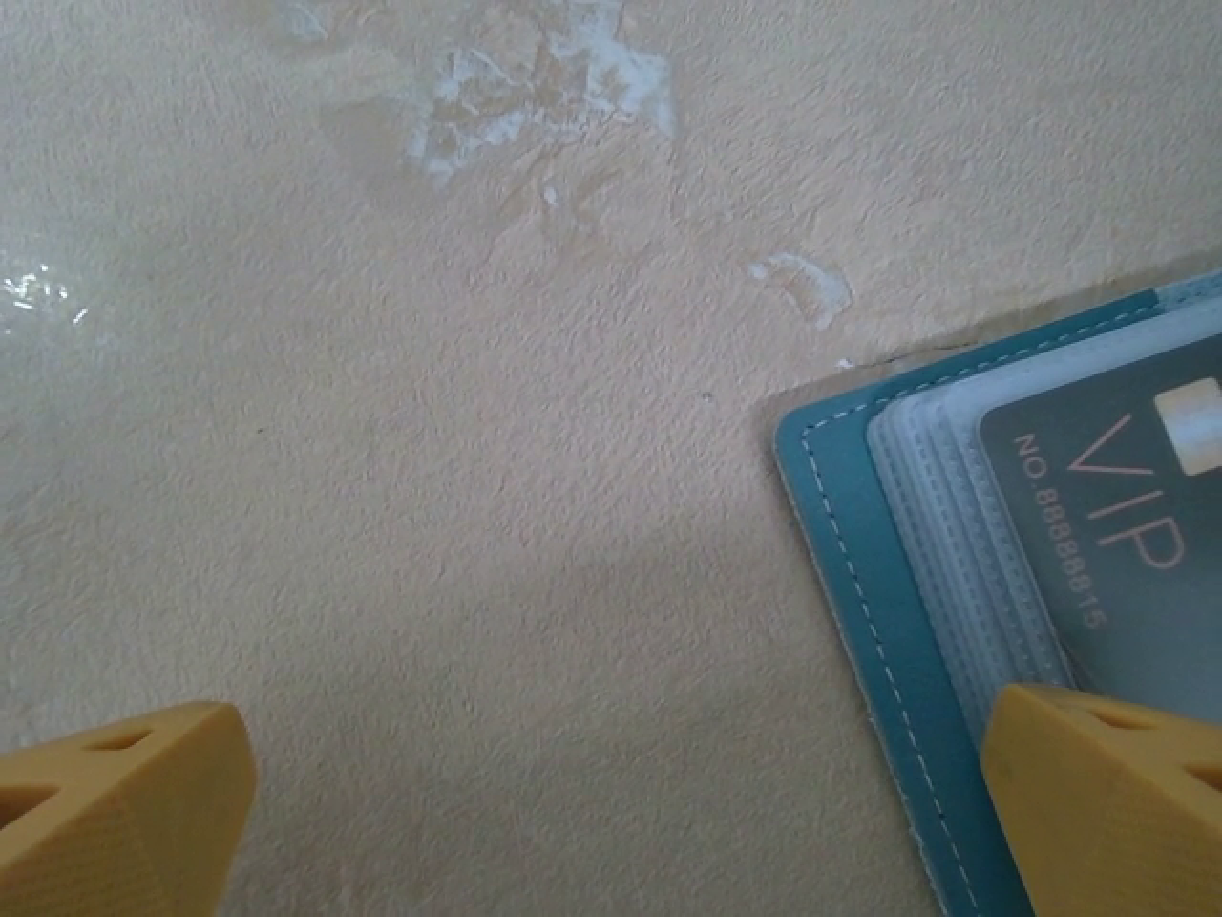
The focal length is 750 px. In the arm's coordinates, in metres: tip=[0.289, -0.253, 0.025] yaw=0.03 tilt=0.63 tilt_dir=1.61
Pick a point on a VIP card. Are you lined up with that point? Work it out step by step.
VIP card: at (1127, 518)
Going straight down, the gripper lands at: (609, 712)
Error right in the picture ≈ 0.065 m
Error up in the picture ≈ 0.026 m
Picture right, in the arm's axes = (cos(yaw), sin(yaw)) = (cos(0.03), sin(0.03)) = (1.000, 0.030)
Picture up, in the arm's axes = (-sin(yaw), cos(yaw)) = (-0.030, 1.000)
Move = error right × picture right + error up × picture up = 0.065 × (1.000, 0.030) + 0.026 × (-0.030, 1.000) = (0.064, 0.028) m
Target = tip + move = (0.289, -0.253) + (0.064, 0.028) = (0.353, -0.225) m
Length of the move = √(0.064² + 0.028²) = 0.070 m
Lined up (within 0.02 m)? 0.070 ≥ 0.02, so no
